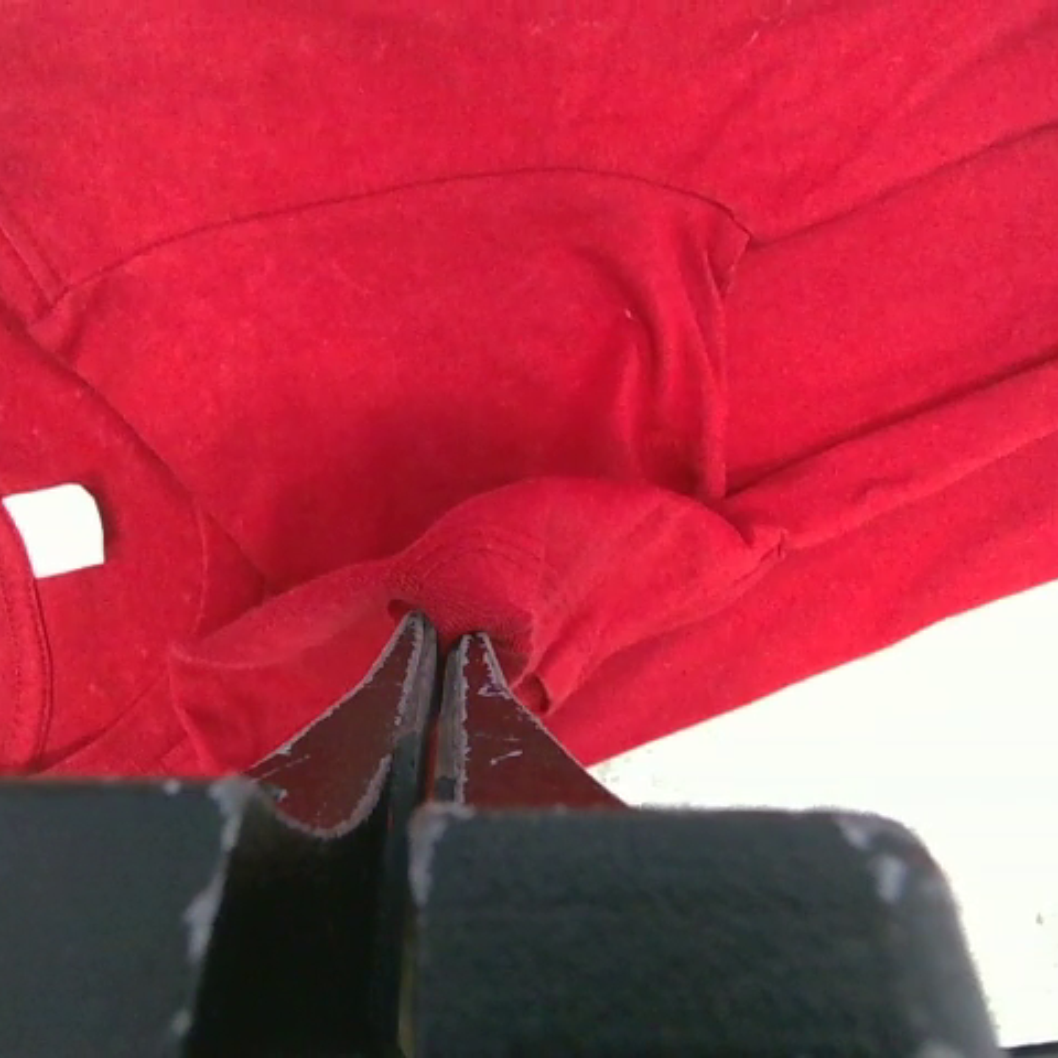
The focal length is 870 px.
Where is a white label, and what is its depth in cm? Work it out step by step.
Position in the image: (58, 519)
Opposite edges: (47, 489), (66, 571)
Apparent size = sqrt((66 - 47)^2 + (571 - 489)^2) = 84 px
True size ≈ 2.5 cm
Distance from the camera = focal length * true size / apparent size = 870 * 2.5 / 84 = 25.9 cm
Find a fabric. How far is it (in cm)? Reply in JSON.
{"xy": [691, 351], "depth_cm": 29.3}
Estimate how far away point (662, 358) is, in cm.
29.1
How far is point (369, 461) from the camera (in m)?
0.27
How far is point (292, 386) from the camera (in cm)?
26.0
